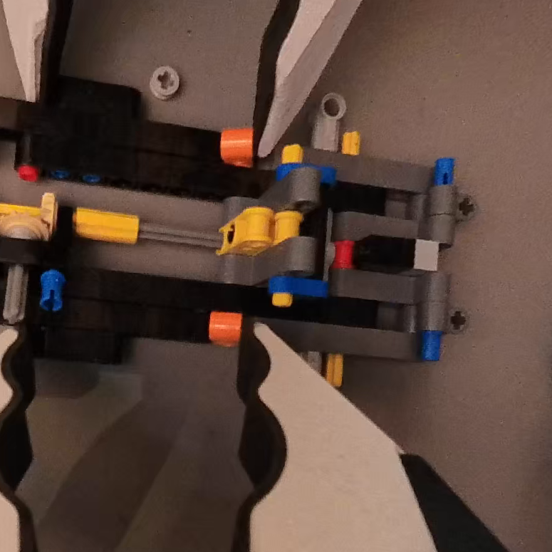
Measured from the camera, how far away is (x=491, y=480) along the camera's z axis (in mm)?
195

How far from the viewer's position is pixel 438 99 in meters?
0.203

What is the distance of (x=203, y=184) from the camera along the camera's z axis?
0.159m

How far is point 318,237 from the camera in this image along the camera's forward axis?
156 millimetres

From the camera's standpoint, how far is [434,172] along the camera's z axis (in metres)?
0.184

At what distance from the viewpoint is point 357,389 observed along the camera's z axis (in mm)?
180

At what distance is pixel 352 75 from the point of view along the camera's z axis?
0.192 m
